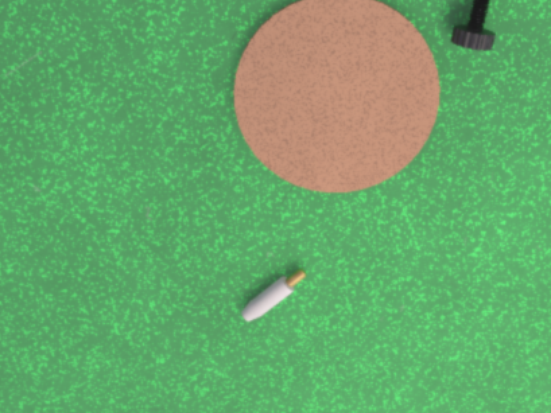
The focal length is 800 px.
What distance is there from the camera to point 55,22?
0.369 m

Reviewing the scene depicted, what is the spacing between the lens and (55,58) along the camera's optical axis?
0.376 metres

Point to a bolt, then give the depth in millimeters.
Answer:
(481, 0), 348 millimeters

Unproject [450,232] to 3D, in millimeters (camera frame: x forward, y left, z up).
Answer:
(408, -90, -13)

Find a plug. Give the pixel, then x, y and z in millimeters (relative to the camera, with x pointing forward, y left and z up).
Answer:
[272, 295], at (415, 1, -46)

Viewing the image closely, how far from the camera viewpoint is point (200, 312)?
431 mm

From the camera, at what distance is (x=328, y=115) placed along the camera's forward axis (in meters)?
0.380

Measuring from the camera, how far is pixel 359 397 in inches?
17.82

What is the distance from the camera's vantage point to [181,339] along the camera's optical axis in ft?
1.440

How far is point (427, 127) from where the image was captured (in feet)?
1.250

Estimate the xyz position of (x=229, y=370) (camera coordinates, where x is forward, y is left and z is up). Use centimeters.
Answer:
(44.7, 2.5, -9.1)

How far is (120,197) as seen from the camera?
1.327 ft

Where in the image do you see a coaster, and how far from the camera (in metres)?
(336, 92), 0.375 metres
